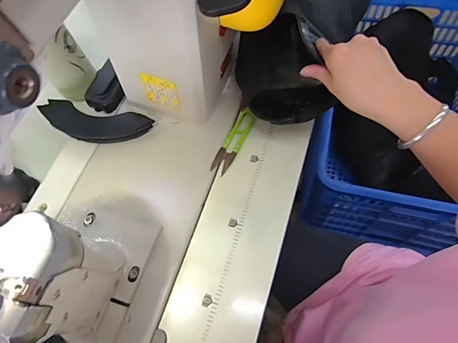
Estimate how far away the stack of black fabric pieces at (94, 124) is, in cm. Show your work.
Endpoints: (37, 107), (152, 127)
Actual size ≈ 17.6 cm
Apparent size = √((152 − 37)² + (127 − 107)²) = 117 px
Focal length ≈ 310 px
Distance = focal length × actual size / apparent size = 310 × 17.6 / 117 = 46.6 cm
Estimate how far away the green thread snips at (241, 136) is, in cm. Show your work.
Endpoints: (247, 106), (211, 171)
Actual size ≈ 10.9 cm
Apparent size = √((247 − 211)² + (171 − 106)²) = 74 px
Distance = focal length × actual size / apparent size = 310 × 10.9 / 74 = 45.7 cm
